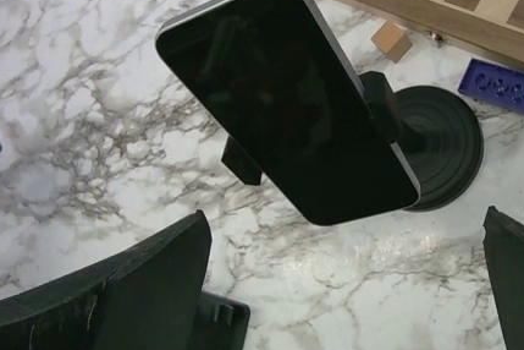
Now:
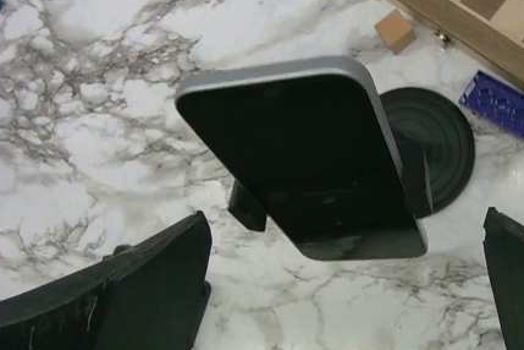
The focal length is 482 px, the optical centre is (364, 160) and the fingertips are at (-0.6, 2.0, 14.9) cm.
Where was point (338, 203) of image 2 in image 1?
[326, 153]
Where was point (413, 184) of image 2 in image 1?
[378, 106]
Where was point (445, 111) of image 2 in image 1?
[446, 102]
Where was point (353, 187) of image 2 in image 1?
[331, 131]
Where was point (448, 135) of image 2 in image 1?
[452, 121]
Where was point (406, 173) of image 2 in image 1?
[368, 95]
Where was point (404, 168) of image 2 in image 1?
[366, 91]
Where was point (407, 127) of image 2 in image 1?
[414, 122]
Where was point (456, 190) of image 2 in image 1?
[468, 174]
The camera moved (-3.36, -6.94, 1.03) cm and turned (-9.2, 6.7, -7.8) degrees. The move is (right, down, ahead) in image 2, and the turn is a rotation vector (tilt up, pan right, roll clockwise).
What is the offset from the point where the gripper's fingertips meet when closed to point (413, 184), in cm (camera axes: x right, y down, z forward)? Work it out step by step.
Match in image 1: (378, 106)
Lens distortion: small
With the camera's turn undone = (378, 106) rotated by (9.2, -6.7, 7.8) degrees = (334, 24)
Shift in y = 24 - 184 = -160 px
Pixels from centre = 24 - 160 = -136 px
Depth = (focal length * move down - pixels from centre * move ahead) / shift = (482 * (-6.94) - (-136) * 1.03) / (-160) = (-3345.08 - (-140.08)) / (-160) = -3205 / (-160) = 20.0 cm
Right of the camera = (x - centre x) * depth / focal length = (413 - 364) * 20.0 / 482 = 2.0 cm
Down from the camera = (y - centre y) * depth / focal length = (184 - 160) * 20.0 / 482 = 1.0 cm
From the fingertips = (right, down, depth) - fingertips = (2.0, 1.0, 20.0) - (-0.6, 2.0, 14.9) = (2.6, -1.0, 5.1) cm
Would the fingertips close on that exact spot? no
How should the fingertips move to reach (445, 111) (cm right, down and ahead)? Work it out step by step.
Match in image 1: (446, 102)
Lens distortion: small
With the camera's turn undone = (446, 102) rotated by (9.2, -6.7, 7.8) degrees = (403, 31)
Shift in y = 31 - 111 = -80 px
Pixels from centre = 31 - 160 = -129 px
Depth = (focal length * move down - pixels from centre * move ahead) / shift = (482 * (-6.94) - (-129) * 1.03) / (-80) = (-3345.08 - (-132.87)) / (-80) = -3212.21 / (-80) = 40.2 cm
Right of the camera = (x - centre x) * depth / focal length = (445 - 364) * 40.2 / 482 = 6.8 cm
Down from the camera = (y - centre y) * depth / focal length = (111 - 160) * 40.2 / 482 = -4.1 cm
From the fingertips = (right, down, depth) - fingertips = (6.8, -4.1, 40.2) - (-0.6, 2.0, 14.9) = (7.4, -6.1, 25.3) cm
Would the fingertips close on that exact spot? no
